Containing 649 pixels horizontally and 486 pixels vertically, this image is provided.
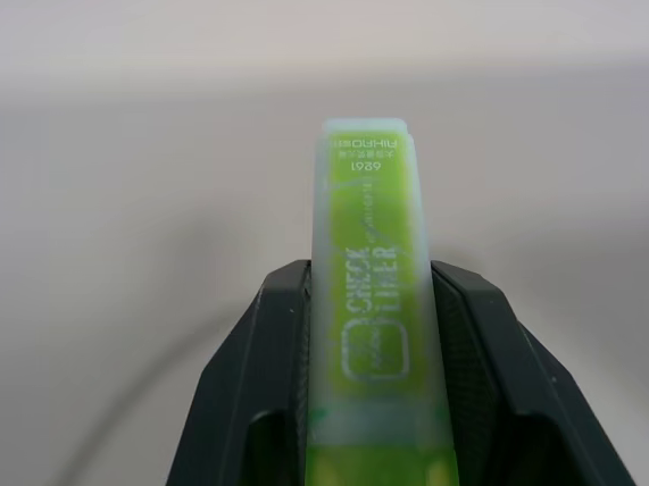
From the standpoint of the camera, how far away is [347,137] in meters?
0.116

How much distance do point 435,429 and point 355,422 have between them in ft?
0.042

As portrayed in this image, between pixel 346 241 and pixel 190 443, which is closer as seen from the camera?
pixel 190 443

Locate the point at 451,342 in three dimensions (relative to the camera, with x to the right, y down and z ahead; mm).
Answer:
(21, 17, 74)

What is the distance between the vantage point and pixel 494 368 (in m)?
0.059

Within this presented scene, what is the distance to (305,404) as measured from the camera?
0.067 metres

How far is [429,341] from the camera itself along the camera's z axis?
0.079m

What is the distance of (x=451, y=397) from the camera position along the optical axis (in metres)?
0.072

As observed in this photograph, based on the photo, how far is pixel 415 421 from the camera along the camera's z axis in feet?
0.233

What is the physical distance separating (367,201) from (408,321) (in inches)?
1.24

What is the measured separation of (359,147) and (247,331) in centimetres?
6.2

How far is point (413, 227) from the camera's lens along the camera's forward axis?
0.095 metres

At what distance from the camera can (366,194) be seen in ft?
0.334

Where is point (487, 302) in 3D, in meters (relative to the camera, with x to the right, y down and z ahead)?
(0.026, 0.010, 0.072)

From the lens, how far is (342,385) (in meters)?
0.075

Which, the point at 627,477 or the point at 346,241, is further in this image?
the point at 346,241

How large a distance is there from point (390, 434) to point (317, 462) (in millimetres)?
12

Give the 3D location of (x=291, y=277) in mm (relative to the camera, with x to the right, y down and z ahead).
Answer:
(-6, 7, 86)

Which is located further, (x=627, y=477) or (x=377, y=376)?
(x=377, y=376)

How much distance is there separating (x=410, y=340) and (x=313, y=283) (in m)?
0.022

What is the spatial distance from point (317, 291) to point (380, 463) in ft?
0.106
